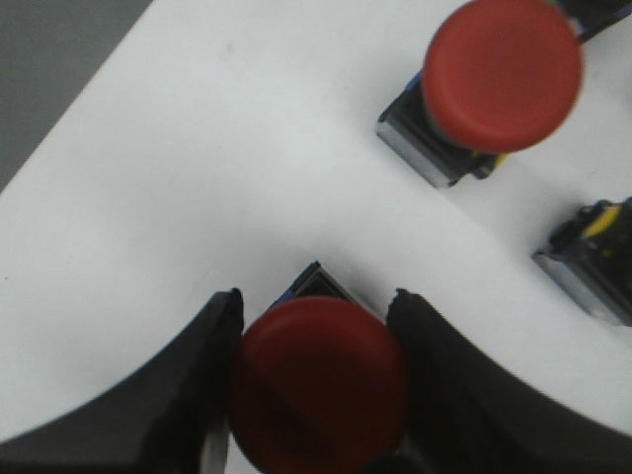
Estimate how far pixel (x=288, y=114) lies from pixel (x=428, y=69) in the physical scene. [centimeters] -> About 8.3 centimeters.
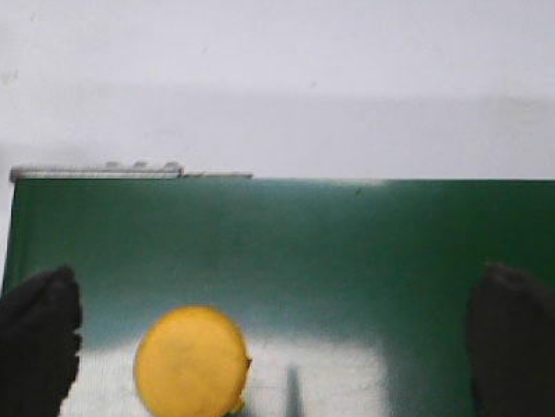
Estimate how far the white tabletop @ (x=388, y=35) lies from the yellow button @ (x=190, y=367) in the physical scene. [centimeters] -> About 28.6 centimeters.
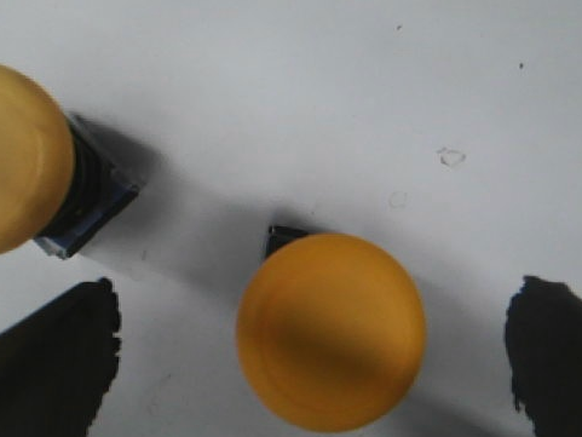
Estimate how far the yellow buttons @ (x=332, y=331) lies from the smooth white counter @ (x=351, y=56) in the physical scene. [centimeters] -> About 11.0 centimeters.
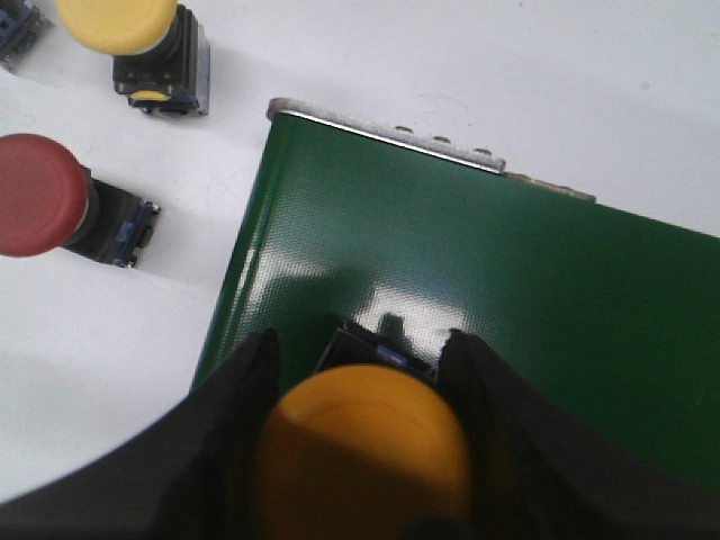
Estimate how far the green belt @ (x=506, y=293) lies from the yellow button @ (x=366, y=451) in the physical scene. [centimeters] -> About 9.9 centimeters.
